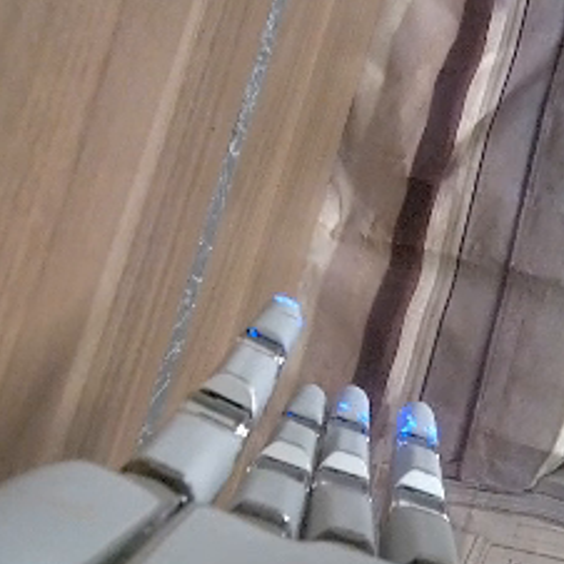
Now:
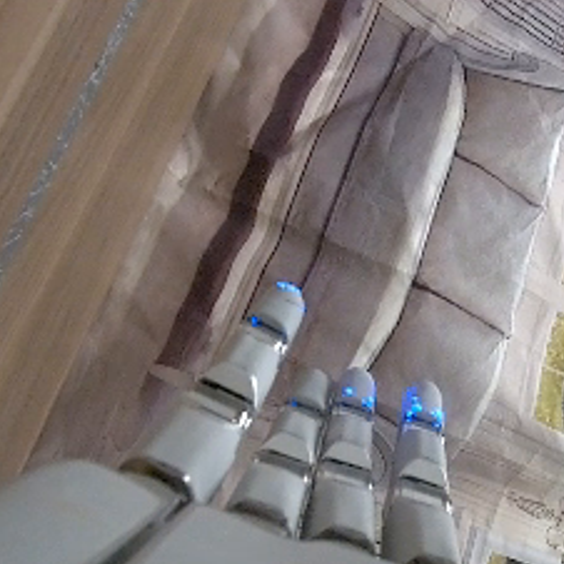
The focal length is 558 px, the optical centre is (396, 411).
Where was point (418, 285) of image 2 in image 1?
out of view
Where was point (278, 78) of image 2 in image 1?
[430, 81]
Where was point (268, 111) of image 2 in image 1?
[423, 123]
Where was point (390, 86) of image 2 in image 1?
out of view
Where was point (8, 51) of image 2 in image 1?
[116, 155]
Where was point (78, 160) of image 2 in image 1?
[226, 258]
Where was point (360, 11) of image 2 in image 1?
out of view
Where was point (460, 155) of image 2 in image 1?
out of view
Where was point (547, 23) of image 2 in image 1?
out of view
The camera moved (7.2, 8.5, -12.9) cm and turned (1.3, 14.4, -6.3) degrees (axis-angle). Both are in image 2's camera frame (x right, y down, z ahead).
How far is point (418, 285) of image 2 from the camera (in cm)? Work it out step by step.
In image 1: out of view, so can't triangulate
Estimated depth ~ 68.6 cm
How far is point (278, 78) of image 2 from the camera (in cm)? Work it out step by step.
In image 1: (430, 81)
Lens distortion: small, but non-square pixels can throw off triangulation
Estimated depth ~ 70.0 cm
